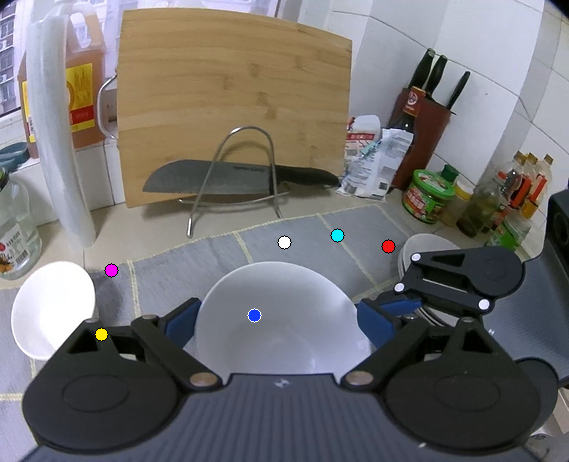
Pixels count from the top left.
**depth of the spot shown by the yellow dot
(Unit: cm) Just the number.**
7.2

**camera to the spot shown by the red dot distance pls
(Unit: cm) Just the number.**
41.6

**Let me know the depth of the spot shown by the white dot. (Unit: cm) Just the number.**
37.5

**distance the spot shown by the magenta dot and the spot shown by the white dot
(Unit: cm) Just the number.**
23.7

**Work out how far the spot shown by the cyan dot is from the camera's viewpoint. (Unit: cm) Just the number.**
40.9

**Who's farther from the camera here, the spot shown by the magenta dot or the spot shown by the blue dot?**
spot shown by the magenta dot

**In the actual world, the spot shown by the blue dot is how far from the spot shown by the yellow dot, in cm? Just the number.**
10.9

